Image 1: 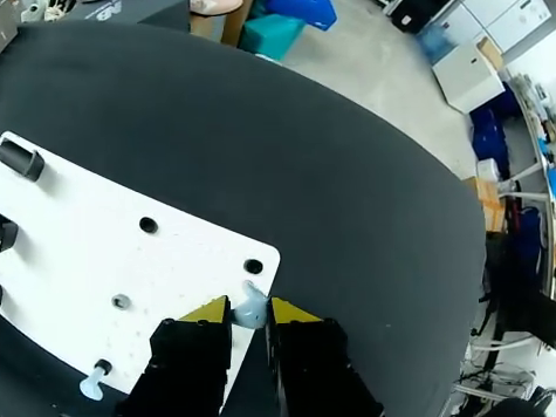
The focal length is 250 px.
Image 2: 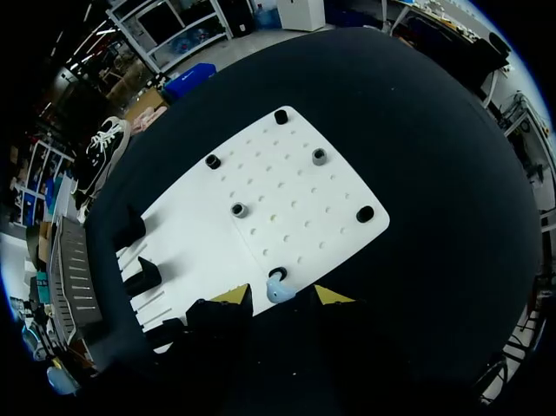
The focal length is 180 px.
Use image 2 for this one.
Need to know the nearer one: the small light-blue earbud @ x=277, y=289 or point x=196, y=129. the small light-blue earbud @ x=277, y=289
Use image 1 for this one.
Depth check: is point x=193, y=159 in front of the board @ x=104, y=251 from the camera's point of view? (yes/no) no
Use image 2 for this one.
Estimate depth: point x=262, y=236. 146 millimeters
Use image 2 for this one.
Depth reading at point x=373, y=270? 130 millimeters
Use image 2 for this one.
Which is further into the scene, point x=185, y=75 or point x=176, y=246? point x=185, y=75
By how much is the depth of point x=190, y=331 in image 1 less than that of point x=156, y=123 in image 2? 148 millimeters
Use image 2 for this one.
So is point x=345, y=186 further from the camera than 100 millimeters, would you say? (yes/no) yes
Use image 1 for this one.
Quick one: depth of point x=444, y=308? 257 millimeters
